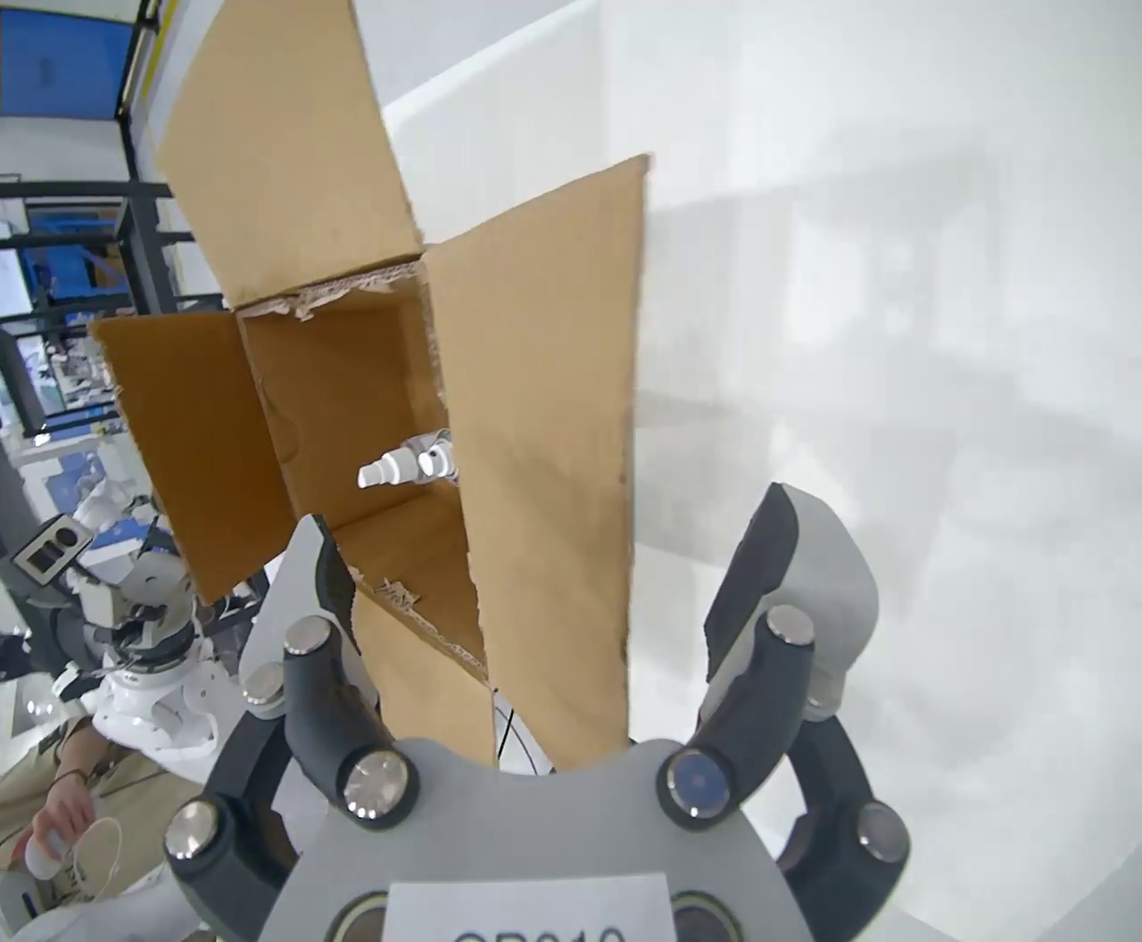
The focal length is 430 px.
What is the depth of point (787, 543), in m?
0.08
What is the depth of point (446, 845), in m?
0.05
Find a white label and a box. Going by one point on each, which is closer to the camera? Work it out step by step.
White label: pixel (604, 907), depth ≈ 4.6 cm
Box: pixel (359, 338), depth ≈ 41.5 cm
Depths: 4.6 < 41.5
Closer to the camera: white label
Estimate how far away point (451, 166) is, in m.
0.37
